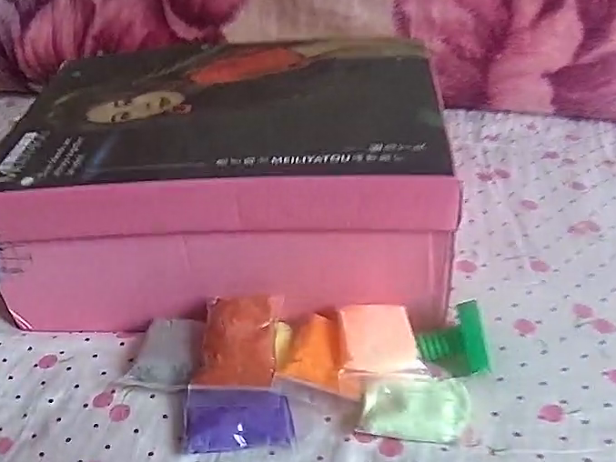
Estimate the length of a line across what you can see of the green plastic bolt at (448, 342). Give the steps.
True size ≈ 3.8 cm
Opposite edges: (418, 349), (485, 335)
Size in pixels = √((485 − 418)² + (349 − 335)²) = 68 px
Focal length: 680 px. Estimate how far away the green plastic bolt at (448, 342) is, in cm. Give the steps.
Depth = focal length × true size ÷ size in pixels = 680 × 3.8 ÷ 68 = 38.0 cm
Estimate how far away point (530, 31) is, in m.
0.53
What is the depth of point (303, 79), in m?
0.42
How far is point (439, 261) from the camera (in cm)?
36.3
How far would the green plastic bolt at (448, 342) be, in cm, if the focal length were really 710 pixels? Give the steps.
Depth = focal length × true size ÷ size in pixels = 710 × 3.8 ÷ 68 = 39.7 cm
